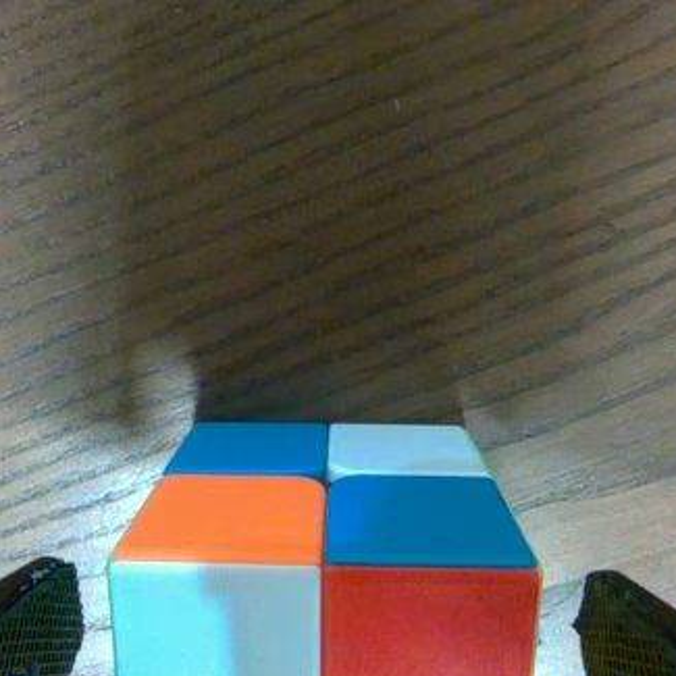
(1) If the end effector should aim straight at the colour cube, what in-plane move is needed?
a: right 0 mm / down 21 mm b: right 0 mm / up 21 mm
Solution: b
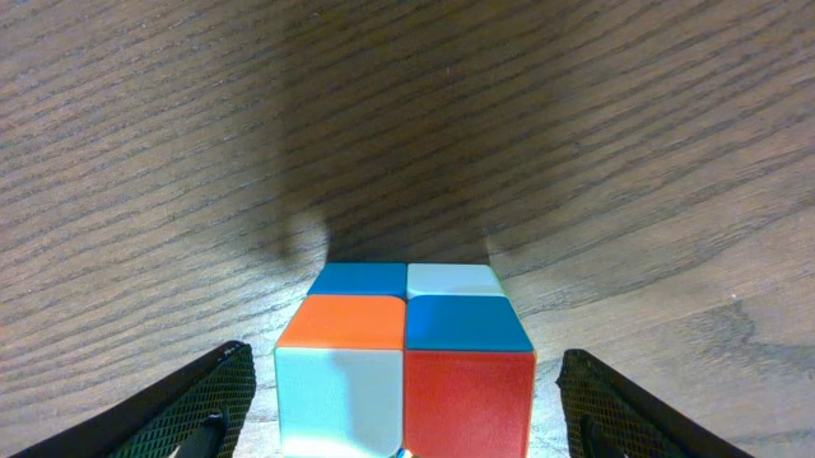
(2) If the end effector should aim straight at the colour cube, what in-plane move is needed?
Solution: right 1 mm / up 16 mm
